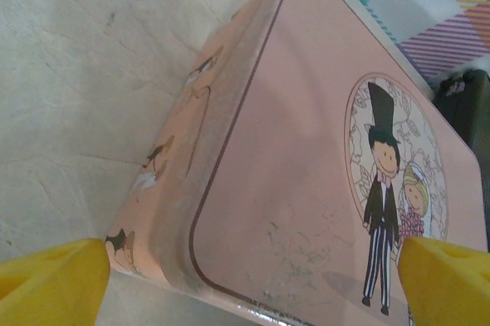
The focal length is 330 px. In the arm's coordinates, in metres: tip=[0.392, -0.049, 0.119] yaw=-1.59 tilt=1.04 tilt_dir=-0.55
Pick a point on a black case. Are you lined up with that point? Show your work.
Black case: at (467, 100)
Where the gripper would land if lowered vertically: (224, 257)
Error right in the picture ≈ 0.387 m
Error up in the picture ≈ 0.189 m
Picture right, in the arm's axes = (cos(yaw), sin(yaw)) = (cos(-1.59), sin(-1.59)) = (-0.019, -1.000)
Picture up, in the arm's axes = (-sin(yaw), cos(yaw)) = (1.000, -0.019)
Move = error right · picture right + error up · picture up = 0.387 · (-0.019, -1.000) + 0.189 · (1.000, -0.019) = (0.182, -0.391) m
New position = tip + move = (0.392, -0.049) + (0.182, -0.391) = (0.574, -0.440) m
Distance to move = √(0.182² + (-0.391)²) = 0.431 m
Lined up (within 0.02 m)? 0.431 ≥ 0.02, so no
